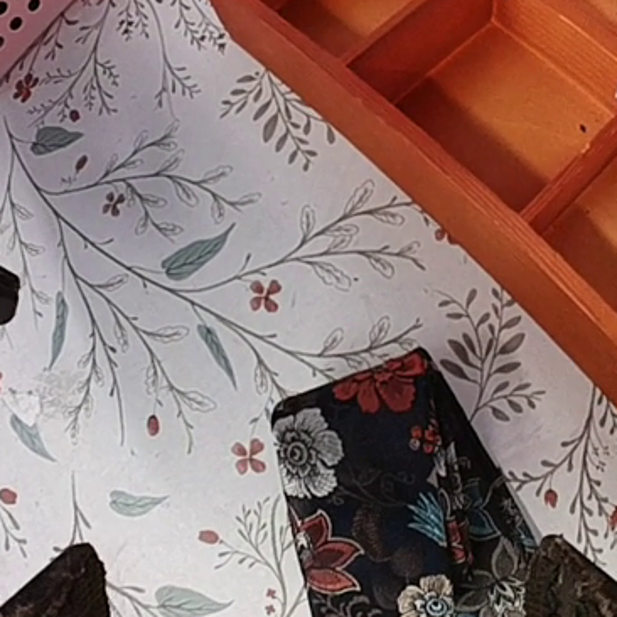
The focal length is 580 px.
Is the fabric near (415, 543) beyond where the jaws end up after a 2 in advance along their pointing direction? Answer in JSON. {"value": false}
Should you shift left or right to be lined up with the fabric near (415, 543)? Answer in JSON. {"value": "right"}
